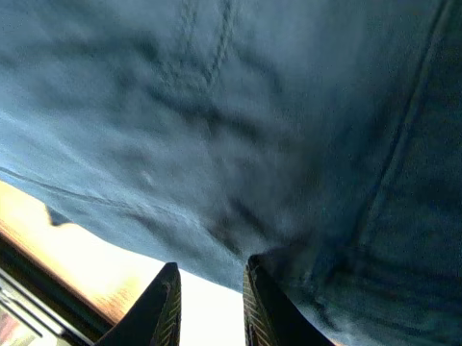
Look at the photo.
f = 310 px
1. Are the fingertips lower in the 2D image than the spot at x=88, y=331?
no
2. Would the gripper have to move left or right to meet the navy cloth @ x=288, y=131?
right
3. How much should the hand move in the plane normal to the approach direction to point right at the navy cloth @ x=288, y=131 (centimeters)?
right 3.0 / up 3.5
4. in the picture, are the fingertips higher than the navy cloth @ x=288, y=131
no
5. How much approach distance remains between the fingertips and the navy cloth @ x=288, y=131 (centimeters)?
4.6
